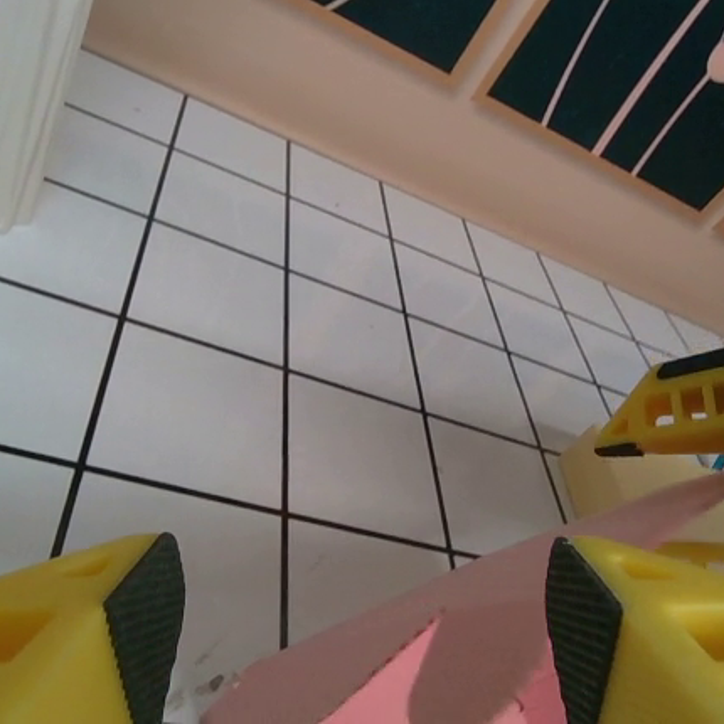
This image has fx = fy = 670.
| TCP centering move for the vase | Left: 6.4 in, then up: 2.0 in |
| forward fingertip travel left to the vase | 9.9 in |
